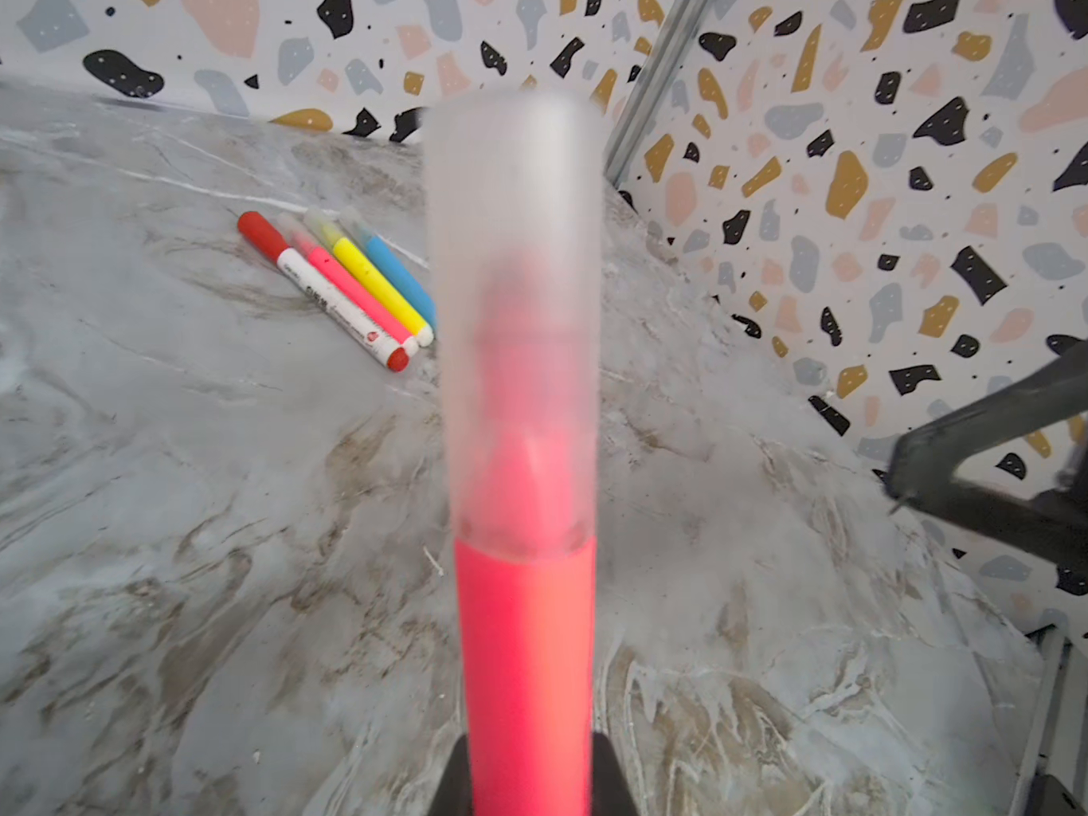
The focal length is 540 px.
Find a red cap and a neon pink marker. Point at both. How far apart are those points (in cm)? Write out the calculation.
Red cap: pixel (266, 238), depth ≈ 35.8 cm
Neon pink marker: pixel (515, 202), depth ≈ 4.2 cm
Gap across the image ≈ 21.8 cm
Depth gap = 35.8 − 4.2 = 31.6 cm
Straight-line distance = √(gap across the image² + depth gap²) = √(21.8² + 31.6²) = 38.4 cm
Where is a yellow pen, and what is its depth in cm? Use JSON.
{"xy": [324, 229], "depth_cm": 39.3}
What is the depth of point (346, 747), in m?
0.220
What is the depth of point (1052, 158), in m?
0.478
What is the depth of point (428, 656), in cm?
25.6
